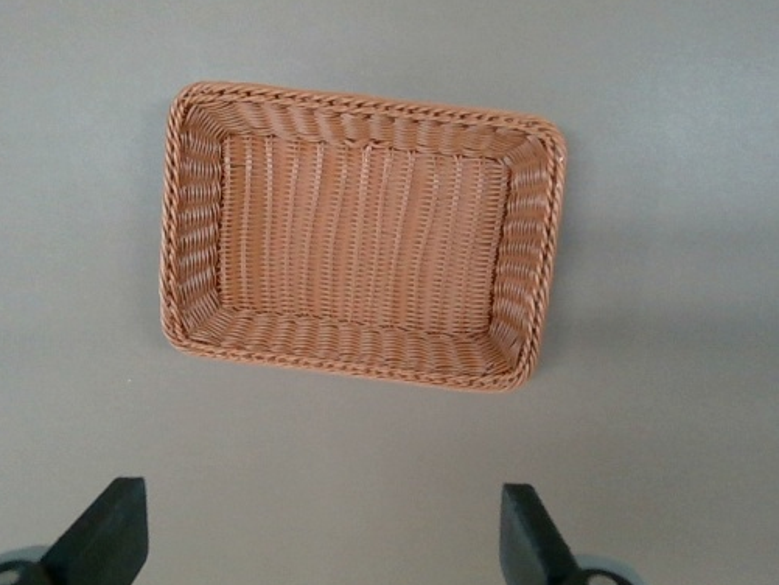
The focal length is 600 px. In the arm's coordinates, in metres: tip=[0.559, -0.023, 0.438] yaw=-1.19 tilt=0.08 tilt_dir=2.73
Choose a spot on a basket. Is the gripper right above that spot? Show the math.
Basket: at (352, 234)
Going straight down, the gripper lands at: (376, 288)
Error right in the picture ≈ -0.023 m
Error up in the picture ≈ 0.053 m
Picture right, in the arm's axes = (cos(yaw), sin(yaw)) = (cos(-1.19), sin(-1.19)) = (0.372, -0.928)
Picture up, in the arm's axes = (-sin(yaw), cos(yaw)) = (0.928, 0.372)
Move = error right × picture right + error up × picture up = -0.023 × (0.372, -0.928) + 0.053 × (0.928, 0.372) = (0.041, 0.041) m
Target = tip + move = (0.559, -0.023) + (0.041, 0.041) = (0.600, 0.018) m
Distance to move = √(0.041² + 0.041²) = 0.058 m
Lined up (within 0.02 m)? 0.058 ≥ 0.02, so no
